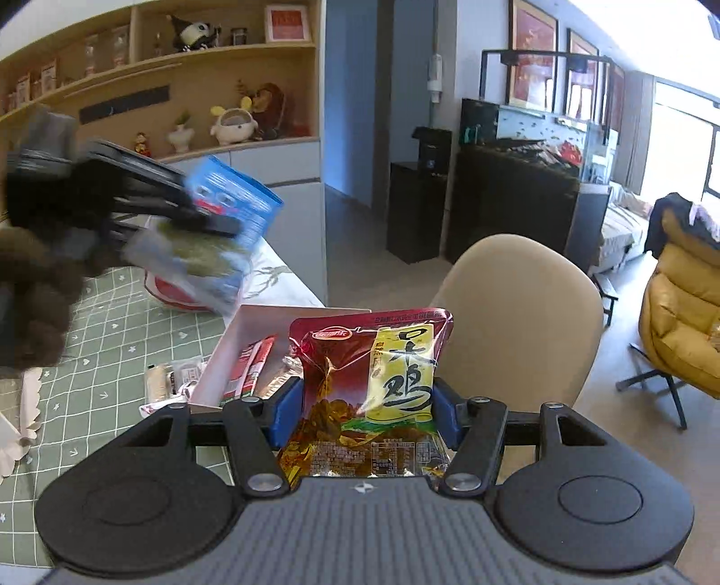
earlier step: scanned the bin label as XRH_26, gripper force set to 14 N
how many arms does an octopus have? an octopus has eight arms.
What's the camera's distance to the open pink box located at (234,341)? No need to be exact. approx. 0.5 metres
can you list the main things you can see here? there are two grippers holding packets, a table with a green checked cloth, a pink box, a beige chair, a yellow armchair, a fish tank and some shelves.
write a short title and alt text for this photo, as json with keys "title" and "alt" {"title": "snack packets at the table", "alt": "a gripper holds a shiny red and yellow snack packet near a table, while another gripper on the left holds a blue packet"}
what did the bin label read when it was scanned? the bin label read XRH_26.
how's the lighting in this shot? bright indoors, overexposed near the window
